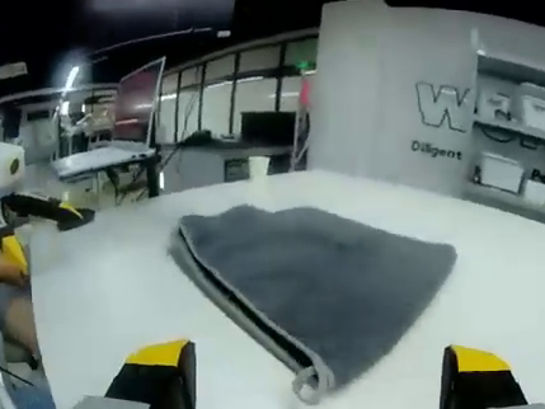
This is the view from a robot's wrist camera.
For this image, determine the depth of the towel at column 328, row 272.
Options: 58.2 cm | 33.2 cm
33.2 cm
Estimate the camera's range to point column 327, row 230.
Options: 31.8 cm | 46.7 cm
46.7 cm
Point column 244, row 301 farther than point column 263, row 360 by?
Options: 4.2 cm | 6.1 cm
6.1 cm
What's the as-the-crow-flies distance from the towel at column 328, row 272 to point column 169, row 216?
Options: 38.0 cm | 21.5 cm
38.0 cm
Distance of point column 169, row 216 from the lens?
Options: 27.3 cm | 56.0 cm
56.0 cm
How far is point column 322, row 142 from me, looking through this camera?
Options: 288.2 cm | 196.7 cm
288.2 cm
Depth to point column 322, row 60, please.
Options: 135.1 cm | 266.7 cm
266.7 cm
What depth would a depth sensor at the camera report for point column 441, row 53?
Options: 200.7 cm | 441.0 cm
200.7 cm
